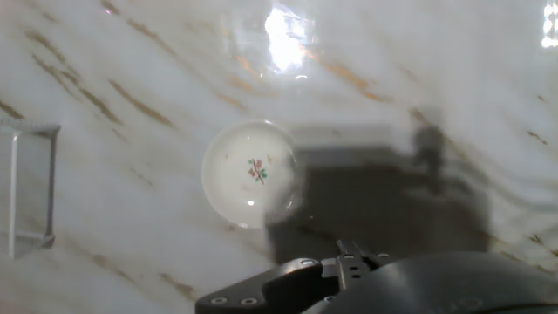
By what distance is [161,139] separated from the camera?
0.39 metres

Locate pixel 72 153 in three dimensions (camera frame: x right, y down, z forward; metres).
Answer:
(-0.208, -0.004, 0.389)

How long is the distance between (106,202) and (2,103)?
138mm

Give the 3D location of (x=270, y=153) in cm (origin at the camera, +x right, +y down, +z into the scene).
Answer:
(-1.4, -0.4, 38.5)

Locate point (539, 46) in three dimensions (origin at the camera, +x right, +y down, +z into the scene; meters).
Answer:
(0.237, -0.104, 0.368)

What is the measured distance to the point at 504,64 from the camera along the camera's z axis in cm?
37.1

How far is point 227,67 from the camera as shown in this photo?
375 millimetres

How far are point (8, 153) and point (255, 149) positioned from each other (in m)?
0.24

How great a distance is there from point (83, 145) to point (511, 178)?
419 mm

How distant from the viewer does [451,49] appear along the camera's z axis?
36.9cm

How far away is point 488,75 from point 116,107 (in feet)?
1.17

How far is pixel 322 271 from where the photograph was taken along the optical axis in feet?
0.44

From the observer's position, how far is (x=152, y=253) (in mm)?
403

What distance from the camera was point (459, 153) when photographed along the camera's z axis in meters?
0.38

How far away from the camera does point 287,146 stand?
38.4cm

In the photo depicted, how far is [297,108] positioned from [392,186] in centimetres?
12.1

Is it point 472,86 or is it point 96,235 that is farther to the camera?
point 96,235

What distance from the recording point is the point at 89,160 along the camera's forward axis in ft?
1.28

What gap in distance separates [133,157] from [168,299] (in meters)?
0.15

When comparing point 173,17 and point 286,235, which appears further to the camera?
point 286,235
